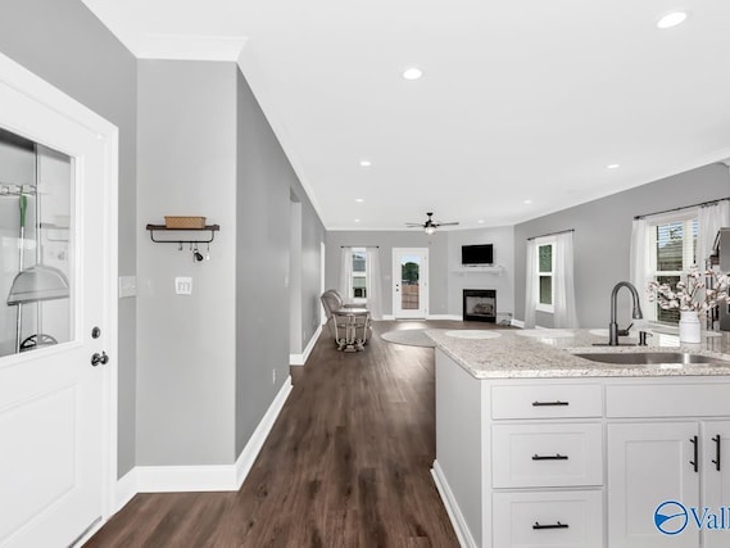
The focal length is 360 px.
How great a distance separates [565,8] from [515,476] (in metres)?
2.22

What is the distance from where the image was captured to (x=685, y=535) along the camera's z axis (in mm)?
1511

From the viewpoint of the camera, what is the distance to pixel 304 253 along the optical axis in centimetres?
571

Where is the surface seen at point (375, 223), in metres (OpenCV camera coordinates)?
(0.27, -1.28, 9.25)

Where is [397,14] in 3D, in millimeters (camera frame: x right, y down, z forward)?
(167, -1330, 1859)

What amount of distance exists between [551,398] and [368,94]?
229 centimetres

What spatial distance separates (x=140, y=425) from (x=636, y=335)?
3110mm

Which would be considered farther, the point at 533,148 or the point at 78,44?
the point at 533,148

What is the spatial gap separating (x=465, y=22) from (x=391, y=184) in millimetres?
3333

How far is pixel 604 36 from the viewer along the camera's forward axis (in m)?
1.99

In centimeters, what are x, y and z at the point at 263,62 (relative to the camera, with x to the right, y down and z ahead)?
(-63, -133, 229)

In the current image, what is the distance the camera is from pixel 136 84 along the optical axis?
221 centimetres

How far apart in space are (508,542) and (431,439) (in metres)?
1.41

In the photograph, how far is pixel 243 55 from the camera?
2.22 meters

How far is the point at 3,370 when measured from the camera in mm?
1436

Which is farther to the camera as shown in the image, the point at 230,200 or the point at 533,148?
the point at 533,148

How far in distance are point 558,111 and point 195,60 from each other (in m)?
2.66

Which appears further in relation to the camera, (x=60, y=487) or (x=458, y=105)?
(x=458, y=105)

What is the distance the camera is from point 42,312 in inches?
65.3

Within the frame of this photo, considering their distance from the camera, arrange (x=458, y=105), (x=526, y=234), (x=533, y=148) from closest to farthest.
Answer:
(x=458, y=105) < (x=533, y=148) < (x=526, y=234)

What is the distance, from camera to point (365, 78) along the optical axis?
8.05 feet

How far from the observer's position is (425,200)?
6384 millimetres

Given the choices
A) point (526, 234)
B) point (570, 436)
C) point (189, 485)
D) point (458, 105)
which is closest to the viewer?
point (570, 436)
